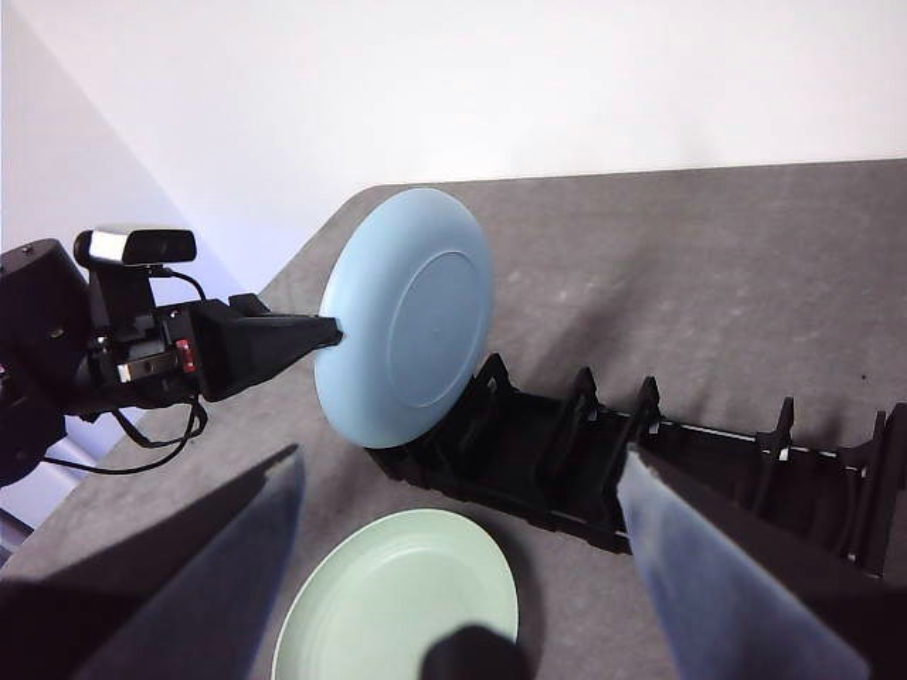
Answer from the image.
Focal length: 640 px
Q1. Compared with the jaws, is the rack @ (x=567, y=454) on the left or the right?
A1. right

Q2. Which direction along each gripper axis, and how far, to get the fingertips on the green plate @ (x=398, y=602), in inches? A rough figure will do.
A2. 2 left, then 12 down, then 11 forward

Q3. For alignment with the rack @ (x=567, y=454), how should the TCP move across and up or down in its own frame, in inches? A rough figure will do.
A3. 3 right, then 8 down

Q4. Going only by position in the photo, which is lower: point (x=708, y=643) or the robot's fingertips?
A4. point (x=708, y=643)

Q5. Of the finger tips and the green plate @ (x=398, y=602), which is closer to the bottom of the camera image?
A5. the green plate @ (x=398, y=602)

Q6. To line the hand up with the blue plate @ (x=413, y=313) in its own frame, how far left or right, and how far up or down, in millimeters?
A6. 34 left, then 69 down

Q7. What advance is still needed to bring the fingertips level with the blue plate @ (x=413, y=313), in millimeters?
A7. 295

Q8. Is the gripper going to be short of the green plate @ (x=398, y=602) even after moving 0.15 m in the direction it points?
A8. yes

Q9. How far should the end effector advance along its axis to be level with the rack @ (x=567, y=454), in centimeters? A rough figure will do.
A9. 34

